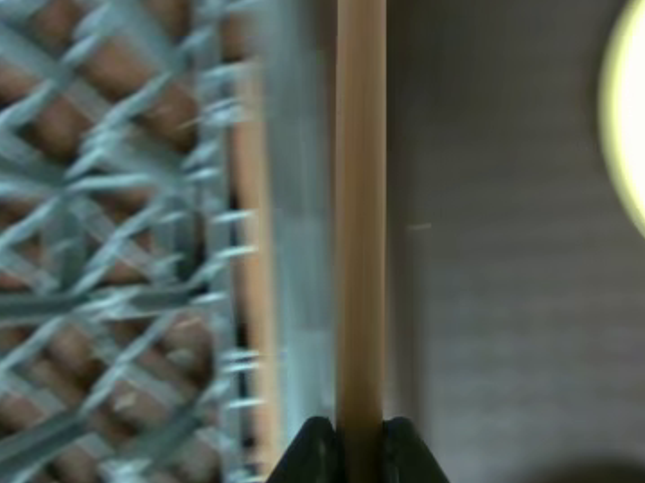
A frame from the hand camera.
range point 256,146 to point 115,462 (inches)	6.1
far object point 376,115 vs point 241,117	point 241,117
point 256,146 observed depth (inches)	10.5
